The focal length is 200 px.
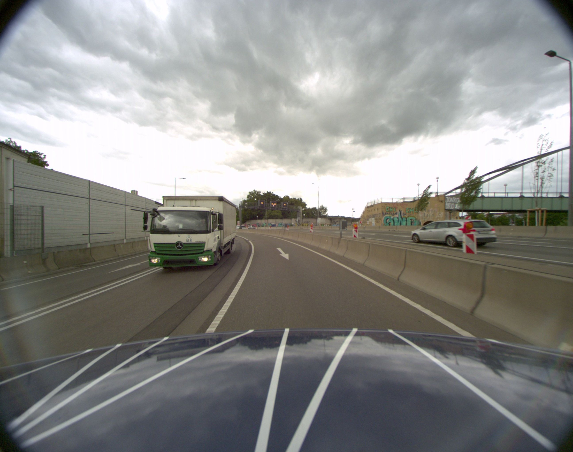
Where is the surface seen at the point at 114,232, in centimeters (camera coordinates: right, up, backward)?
(-1309, -35, -1521)

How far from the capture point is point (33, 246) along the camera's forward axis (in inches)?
371

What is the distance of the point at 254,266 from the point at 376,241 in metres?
11.7

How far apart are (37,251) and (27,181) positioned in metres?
3.28

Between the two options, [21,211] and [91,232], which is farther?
[91,232]

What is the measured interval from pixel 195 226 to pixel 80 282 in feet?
14.0

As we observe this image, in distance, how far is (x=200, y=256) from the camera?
7378 mm

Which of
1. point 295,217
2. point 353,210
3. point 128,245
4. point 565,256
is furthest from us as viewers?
point 295,217

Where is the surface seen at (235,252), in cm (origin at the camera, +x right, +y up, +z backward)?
(-358, -163, -1369)

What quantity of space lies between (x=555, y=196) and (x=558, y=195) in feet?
1.98

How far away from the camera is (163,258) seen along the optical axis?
7.38 metres

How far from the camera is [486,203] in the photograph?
32081mm

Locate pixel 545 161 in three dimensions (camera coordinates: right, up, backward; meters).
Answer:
(18.55, 4.81, -14.47)

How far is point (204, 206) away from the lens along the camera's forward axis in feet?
29.5

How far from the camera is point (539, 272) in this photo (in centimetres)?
592

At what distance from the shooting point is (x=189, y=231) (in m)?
8.73

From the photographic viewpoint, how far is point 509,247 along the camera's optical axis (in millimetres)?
8401

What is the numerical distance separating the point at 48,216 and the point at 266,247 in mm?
12017

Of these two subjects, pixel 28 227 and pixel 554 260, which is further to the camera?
pixel 28 227

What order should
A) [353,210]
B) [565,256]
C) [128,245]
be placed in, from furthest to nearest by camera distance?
[353,210] > [128,245] > [565,256]

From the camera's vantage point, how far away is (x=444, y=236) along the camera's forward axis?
11192mm

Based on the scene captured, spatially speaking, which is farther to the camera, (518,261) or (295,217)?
(295,217)

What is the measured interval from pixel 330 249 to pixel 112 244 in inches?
628
